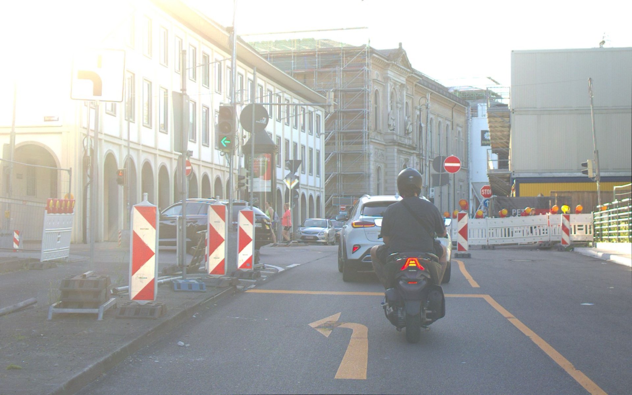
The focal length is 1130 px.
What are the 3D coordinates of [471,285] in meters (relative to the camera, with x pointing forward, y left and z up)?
(18.73, -2.62, -1.53)

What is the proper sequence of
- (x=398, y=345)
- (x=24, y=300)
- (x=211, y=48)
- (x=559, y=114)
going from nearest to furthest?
1. (x=398, y=345)
2. (x=24, y=300)
3. (x=559, y=114)
4. (x=211, y=48)

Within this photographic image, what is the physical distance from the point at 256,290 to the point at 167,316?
513cm

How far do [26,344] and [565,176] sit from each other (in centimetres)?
4588

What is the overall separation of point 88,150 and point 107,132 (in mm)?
2370

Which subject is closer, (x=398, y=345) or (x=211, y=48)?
(x=398, y=345)

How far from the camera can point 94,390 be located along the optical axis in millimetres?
8299

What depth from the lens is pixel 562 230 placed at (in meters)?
39.5

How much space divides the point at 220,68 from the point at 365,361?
5395cm

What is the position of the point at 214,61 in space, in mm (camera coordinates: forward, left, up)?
(62682, 5540, 7304)

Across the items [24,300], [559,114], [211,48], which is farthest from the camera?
[211,48]

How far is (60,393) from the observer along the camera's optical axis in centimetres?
773

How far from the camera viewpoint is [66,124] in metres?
42.2

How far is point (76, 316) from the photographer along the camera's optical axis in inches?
474

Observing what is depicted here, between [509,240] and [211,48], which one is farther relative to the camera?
[211,48]

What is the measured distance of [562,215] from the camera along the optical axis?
39476 millimetres

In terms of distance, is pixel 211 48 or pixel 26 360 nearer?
pixel 26 360

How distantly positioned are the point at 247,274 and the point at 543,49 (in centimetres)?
3490

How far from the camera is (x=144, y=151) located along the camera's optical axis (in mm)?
49799

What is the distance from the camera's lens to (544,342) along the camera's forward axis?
11.5 meters

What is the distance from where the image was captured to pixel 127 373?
29.7 ft

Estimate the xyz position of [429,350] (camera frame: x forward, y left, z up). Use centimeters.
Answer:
(1074, -110, -148)

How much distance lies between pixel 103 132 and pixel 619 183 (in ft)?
71.1
